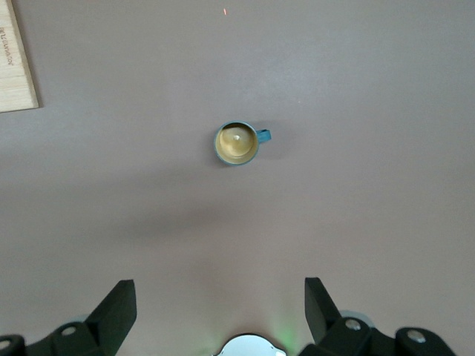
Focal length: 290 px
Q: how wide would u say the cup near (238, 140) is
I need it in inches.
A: About 3.8 in.
